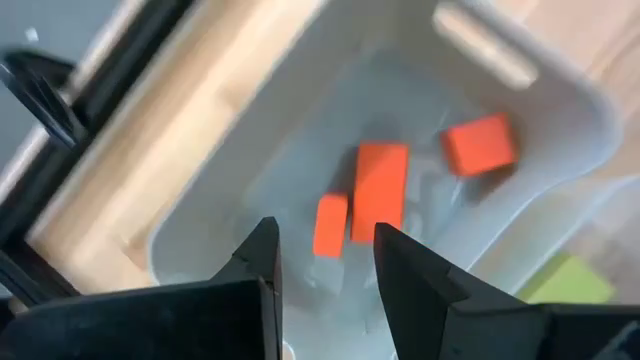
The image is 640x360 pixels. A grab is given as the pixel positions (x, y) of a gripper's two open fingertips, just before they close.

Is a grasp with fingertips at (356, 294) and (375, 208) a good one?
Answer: No

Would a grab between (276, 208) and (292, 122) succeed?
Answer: No

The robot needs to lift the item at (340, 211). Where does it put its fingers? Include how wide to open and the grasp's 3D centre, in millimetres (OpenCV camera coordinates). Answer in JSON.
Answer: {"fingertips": [[304, 215], [363, 224]], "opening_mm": 40, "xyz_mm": [8, 25, 219]}

